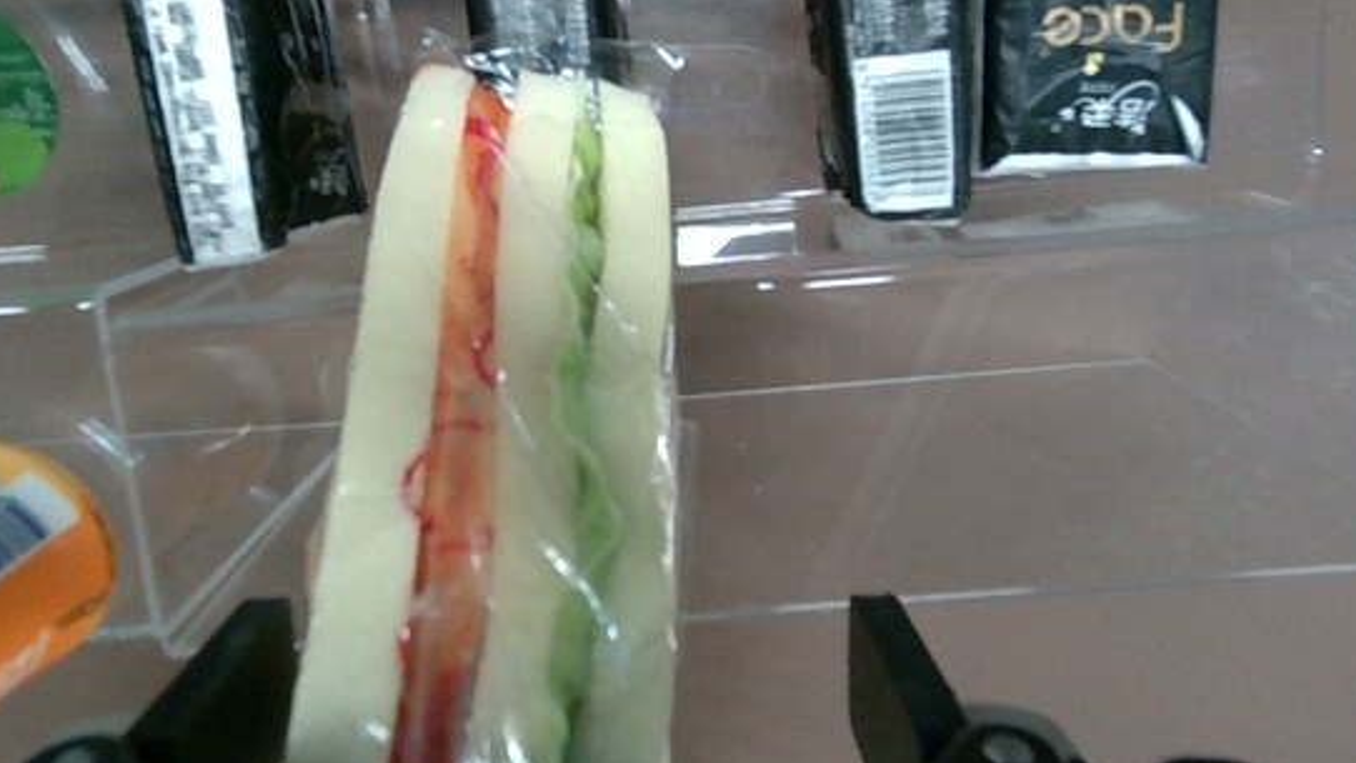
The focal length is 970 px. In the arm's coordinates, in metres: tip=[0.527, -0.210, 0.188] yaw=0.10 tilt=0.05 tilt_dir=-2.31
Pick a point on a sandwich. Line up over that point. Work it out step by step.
Sandwich: at (489, 656)
Where the gripper would land: (580, 607)
Offset right in the image ≈ -0.008 m
Offset up in the image ≈ 0.010 m (measured in the arm's xy plane; from this camera angle, the point appears below the landing spot)
Image right, in the arm's axes = (cos(yaw), sin(yaw)) = (cos(0.10), sin(0.10)) = (0.995, 0.100)
Image up, in the arm's axes = (-sin(yaw), cos(yaw)) = (-0.100, 0.995)
Move = offset right · image right + offset up · image up = -0.008 · (0.995, 0.100) + 0.010 · (-0.100, 0.995) = (-0.009, 0.009) m
New position = tip + move = (0.527, -0.210) + (-0.009, 0.009) = (0.518, -0.201) m
Distance to move = √((-0.009)² + 0.009²) = 0.013 m
Already lined up (within 0.02 m)? 0.013 < 0.02, so yes
